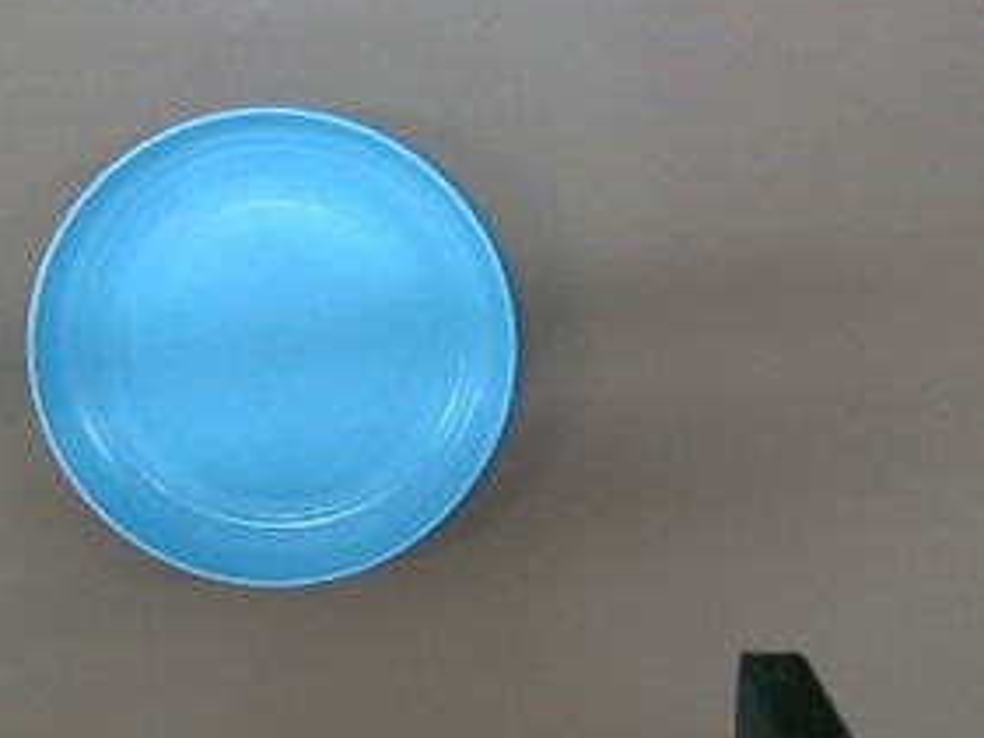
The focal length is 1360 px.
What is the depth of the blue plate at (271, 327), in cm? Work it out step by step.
Physical size ~ 19.8 cm
Opposite edges: (29, 348), (513, 348)
Size in the image = 513 - 29 = 484 px
Distance from the camera = focal length * physical size / size in the image = 1360 * 19.8 / 484 = 55.6 cm
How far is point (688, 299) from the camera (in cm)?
57.6
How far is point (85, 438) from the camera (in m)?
0.564
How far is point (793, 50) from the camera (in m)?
0.567
